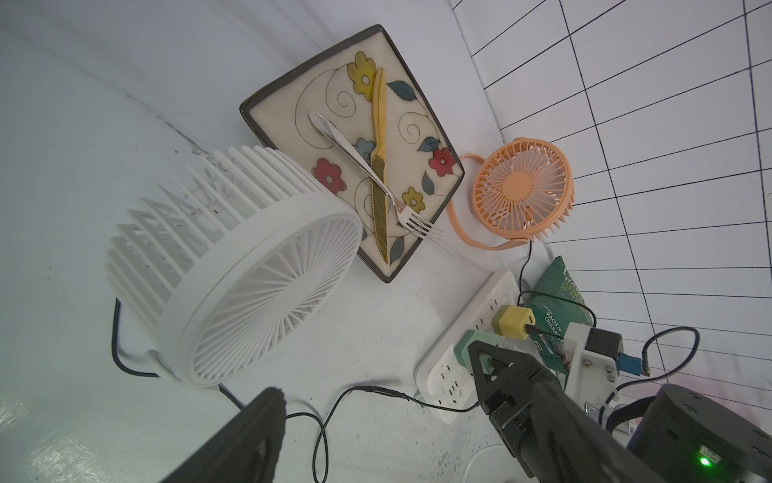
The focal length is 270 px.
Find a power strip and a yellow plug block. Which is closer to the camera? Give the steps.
Power strip: pixel (443, 379), depth: about 34.7 cm
Yellow plug block: pixel (513, 317), depth: about 38.2 cm
Compare the depths: 34.7 < 38.2
Answer: power strip
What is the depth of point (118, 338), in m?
0.187
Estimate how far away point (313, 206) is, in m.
0.132
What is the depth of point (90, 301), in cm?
18.0
